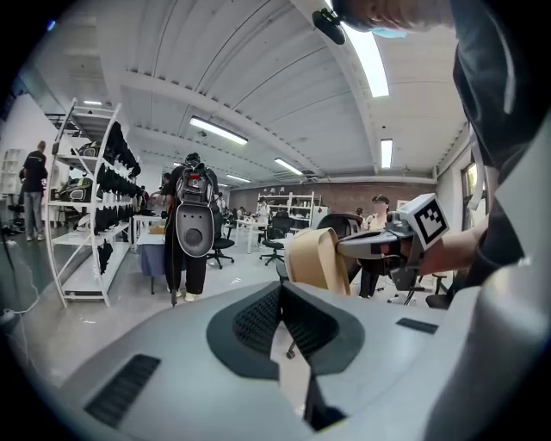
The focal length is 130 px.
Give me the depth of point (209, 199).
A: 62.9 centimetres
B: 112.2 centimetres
B: 112.2 centimetres
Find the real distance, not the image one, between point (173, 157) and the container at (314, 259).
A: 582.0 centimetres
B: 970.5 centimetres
A: 582.0 centimetres
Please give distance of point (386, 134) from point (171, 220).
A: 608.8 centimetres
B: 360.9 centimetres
B: 360.9 centimetres
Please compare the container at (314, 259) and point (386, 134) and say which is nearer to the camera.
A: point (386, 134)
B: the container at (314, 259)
B: the container at (314, 259)
